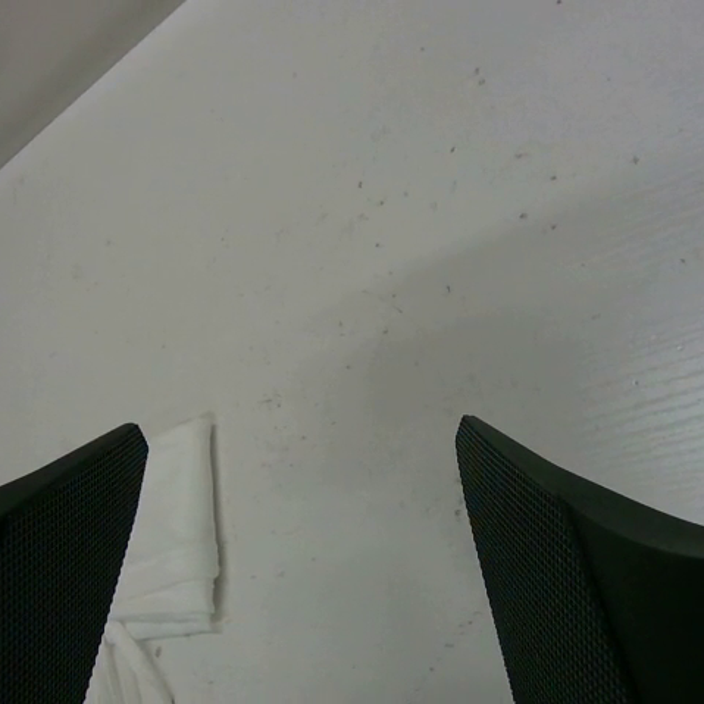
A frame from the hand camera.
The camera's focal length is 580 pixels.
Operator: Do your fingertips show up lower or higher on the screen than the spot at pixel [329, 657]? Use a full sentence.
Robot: The fingertips are higher in the frame.
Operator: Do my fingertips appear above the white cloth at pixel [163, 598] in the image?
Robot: Yes.
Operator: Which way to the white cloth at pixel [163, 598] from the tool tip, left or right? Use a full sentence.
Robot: To center on the white cloth at pixel [163, 598], the arm must translate left.
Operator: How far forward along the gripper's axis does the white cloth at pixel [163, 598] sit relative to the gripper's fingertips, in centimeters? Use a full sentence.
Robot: In the gripper's forward direction, the gap from the tips to the white cloth at pixel [163, 598] measures 1.9cm.
